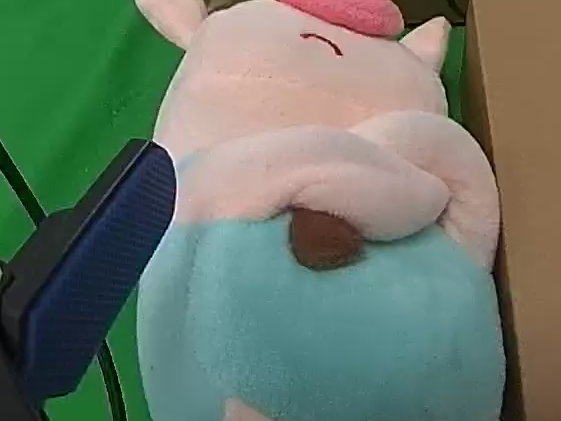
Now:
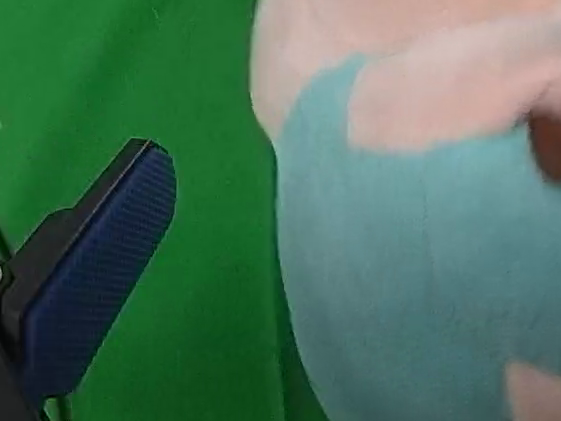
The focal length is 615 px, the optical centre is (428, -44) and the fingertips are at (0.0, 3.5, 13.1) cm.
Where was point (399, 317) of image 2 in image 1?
[162, 354]
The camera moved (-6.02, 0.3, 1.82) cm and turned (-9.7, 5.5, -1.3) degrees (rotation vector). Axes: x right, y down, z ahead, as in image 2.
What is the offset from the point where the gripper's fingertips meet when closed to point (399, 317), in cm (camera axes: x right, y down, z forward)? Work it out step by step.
Match in image 1: (162, 354)
Lens distortion: too large to triangulate
Depth ≈ 9.6 cm
Right of the camera ≈ -0.5 cm
Down from the camera ≈ 6.4 cm
From the fingertips = (right, down, depth) − fingertips = (-0.5, 6.4, 9.6) − (0.0, 3.5, 13.1) = (-0.5, 2.9, -3.5) cm
Between the fingers? no
